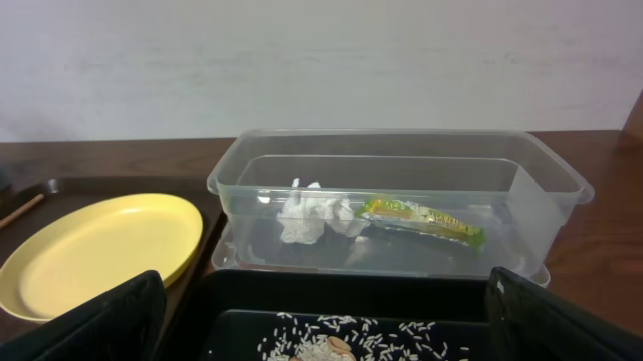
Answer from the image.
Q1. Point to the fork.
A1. This photo doesn't show any fork.

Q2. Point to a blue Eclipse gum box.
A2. No blue Eclipse gum box in view, so I can't say.

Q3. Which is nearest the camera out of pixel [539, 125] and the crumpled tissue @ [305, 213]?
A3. the crumpled tissue @ [305, 213]

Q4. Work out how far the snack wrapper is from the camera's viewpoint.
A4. roughly 0.283 m

